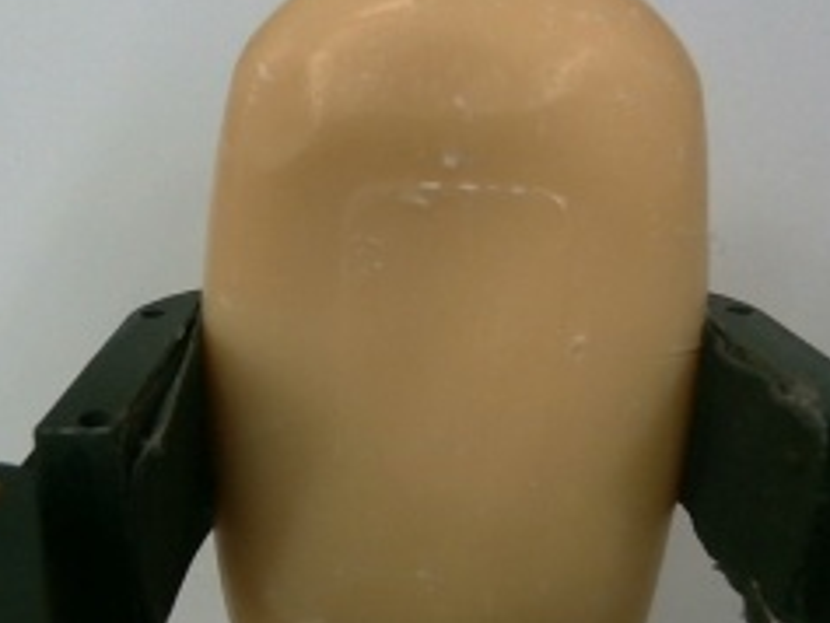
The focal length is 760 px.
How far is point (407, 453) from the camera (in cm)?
8.1
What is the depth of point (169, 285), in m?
0.223
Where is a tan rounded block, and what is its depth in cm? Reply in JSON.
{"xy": [457, 323], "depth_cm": 7.9}
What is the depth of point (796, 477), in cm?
7.1
